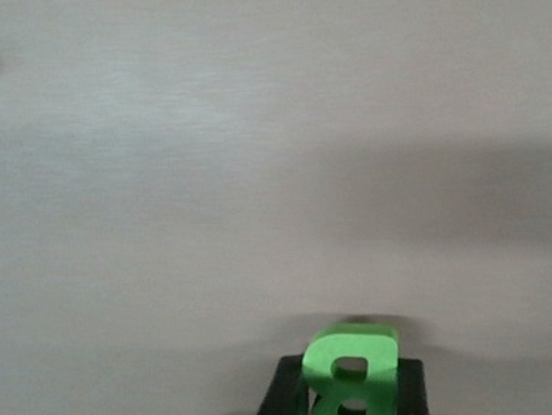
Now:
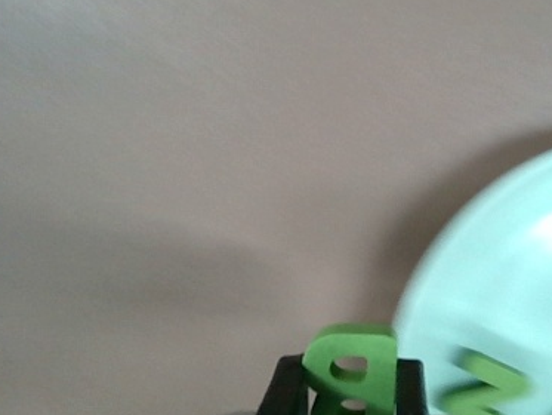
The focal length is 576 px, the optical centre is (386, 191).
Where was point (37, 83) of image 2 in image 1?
out of view
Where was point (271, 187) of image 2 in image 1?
out of view
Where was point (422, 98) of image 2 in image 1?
out of view
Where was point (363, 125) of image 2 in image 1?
out of view
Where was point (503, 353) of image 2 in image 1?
out of view
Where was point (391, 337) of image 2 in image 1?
moved
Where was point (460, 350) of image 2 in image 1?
out of view
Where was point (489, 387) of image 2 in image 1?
out of view
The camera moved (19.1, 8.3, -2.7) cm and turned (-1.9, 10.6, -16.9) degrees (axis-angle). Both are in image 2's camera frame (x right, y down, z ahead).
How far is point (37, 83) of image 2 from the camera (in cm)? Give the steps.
Match in image 1: out of view, so can't triangulate
Depth ~ 21.0 cm
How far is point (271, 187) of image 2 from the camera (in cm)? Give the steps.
Match in image 1: out of view, so can't triangulate
Depth ~ 22.8 cm
